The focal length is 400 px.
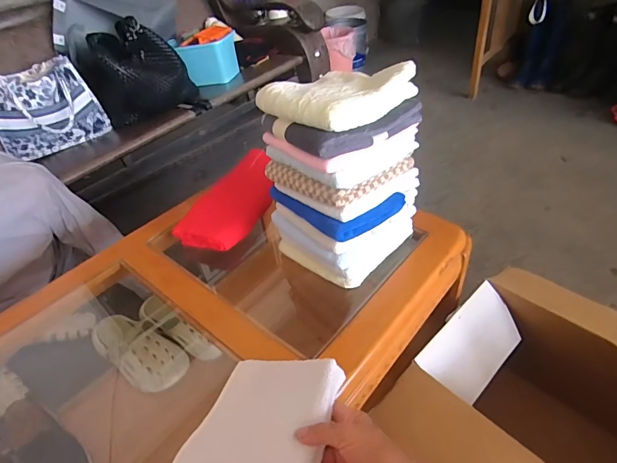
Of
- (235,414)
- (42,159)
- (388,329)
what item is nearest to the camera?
(235,414)

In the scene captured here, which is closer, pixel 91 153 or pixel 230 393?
pixel 230 393

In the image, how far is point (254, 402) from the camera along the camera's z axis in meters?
0.472

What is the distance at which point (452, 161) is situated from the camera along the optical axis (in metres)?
1.670

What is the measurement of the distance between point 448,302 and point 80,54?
4.843 feet

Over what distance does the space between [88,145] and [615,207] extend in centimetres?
177.2

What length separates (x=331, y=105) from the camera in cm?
50.3

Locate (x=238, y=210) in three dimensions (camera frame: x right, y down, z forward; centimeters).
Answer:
(-13.6, -4.1, 76.6)

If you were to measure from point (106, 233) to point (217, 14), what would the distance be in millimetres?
1248

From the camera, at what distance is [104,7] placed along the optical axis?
1389 mm

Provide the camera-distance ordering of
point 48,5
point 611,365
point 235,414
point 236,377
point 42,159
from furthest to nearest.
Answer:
1. point 48,5
2. point 42,159
3. point 611,365
4. point 236,377
5. point 235,414

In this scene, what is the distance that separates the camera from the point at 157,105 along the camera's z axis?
4.518ft

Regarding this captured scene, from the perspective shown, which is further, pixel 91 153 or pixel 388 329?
pixel 91 153

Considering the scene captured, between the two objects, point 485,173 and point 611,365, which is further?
point 485,173

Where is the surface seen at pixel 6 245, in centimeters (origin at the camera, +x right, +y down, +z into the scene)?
(-73.2, 3.3, 95.9)

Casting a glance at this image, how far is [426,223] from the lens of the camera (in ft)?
2.533

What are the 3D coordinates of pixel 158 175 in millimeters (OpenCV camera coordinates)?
(-552, -205, 1459)

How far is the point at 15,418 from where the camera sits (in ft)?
2.648

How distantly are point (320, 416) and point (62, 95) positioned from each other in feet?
4.052

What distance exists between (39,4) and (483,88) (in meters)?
1.976

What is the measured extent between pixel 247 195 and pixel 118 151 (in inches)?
25.51

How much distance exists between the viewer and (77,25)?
141.9cm

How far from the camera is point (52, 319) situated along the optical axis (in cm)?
106.7
